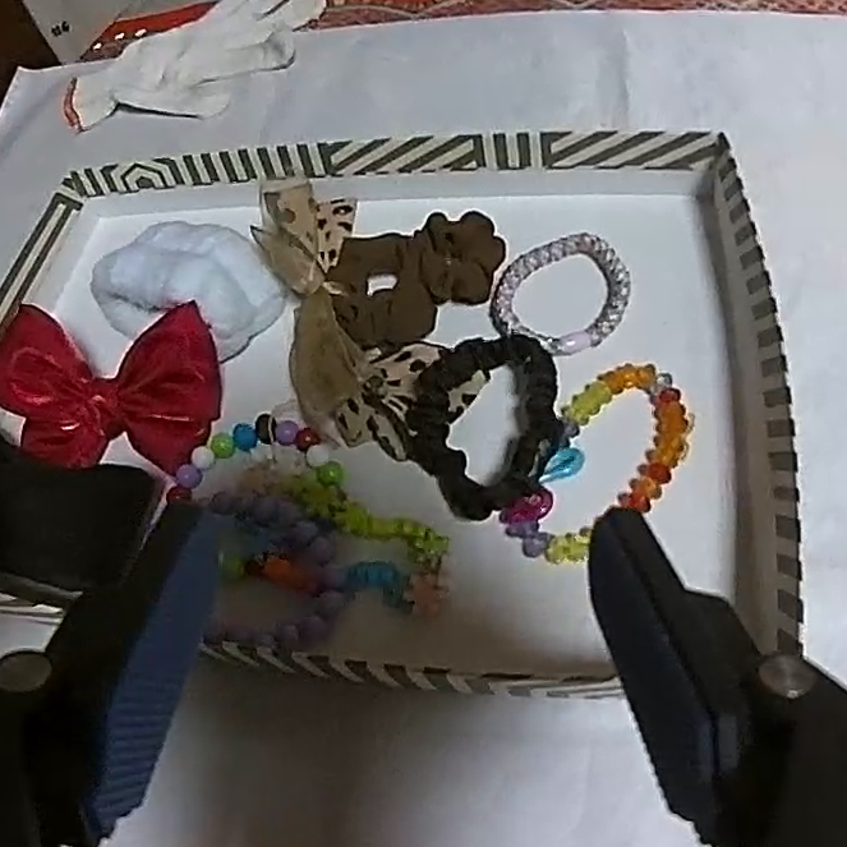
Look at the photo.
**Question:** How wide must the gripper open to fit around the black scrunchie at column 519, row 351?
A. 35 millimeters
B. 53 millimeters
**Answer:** B

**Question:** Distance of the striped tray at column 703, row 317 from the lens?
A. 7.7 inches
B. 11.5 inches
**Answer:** B

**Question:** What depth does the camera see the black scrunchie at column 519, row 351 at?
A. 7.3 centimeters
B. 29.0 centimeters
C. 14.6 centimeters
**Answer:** B

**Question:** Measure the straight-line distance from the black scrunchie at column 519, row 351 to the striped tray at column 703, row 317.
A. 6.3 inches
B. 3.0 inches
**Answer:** B

